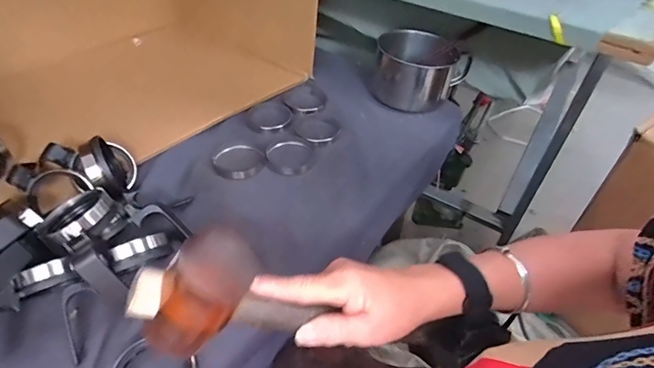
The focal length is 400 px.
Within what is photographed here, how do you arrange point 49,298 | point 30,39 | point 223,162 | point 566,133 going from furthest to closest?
point 566,133 → point 30,39 → point 223,162 → point 49,298

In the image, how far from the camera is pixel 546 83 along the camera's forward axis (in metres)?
1.677

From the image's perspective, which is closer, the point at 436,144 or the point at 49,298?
the point at 49,298

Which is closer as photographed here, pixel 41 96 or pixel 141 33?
pixel 41 96

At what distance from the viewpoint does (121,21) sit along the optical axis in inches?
30.09

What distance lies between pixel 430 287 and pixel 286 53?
578 mm

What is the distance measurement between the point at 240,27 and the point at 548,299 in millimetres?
706

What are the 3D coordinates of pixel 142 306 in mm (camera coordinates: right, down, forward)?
(-121, 80, 260)

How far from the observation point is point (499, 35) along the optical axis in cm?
59.7

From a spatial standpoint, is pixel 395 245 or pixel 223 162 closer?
pixel 223 162

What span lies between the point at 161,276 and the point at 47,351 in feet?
0.636

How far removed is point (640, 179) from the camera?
1.772 feet

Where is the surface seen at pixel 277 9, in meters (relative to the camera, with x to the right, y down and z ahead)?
(-0.091, -0.317, 0.719)

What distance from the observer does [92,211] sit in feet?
1.295

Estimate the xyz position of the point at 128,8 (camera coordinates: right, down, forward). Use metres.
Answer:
(-0.381, -0.338, 0.762)

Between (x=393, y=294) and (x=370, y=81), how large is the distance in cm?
48.9

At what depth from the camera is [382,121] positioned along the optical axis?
2.095 ft

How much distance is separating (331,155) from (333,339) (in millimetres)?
331

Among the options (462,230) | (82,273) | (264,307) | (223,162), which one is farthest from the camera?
(462,230)

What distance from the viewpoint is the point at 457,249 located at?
664 mm

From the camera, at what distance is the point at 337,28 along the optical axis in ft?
2.817

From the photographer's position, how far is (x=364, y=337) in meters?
0.304

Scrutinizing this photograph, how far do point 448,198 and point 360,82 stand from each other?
1.329 ft
